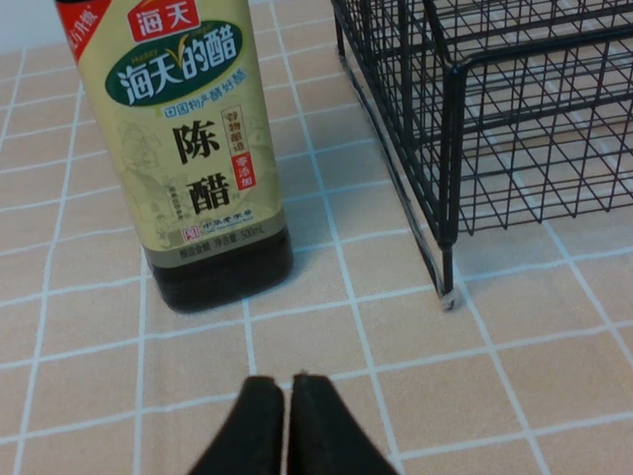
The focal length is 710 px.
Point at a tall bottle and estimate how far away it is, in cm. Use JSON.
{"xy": [153, 13], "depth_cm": 22.5}
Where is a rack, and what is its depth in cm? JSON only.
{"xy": [572, 145], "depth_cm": 37.1}
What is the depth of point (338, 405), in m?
0.10
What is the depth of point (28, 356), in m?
0.32
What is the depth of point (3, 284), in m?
0.36
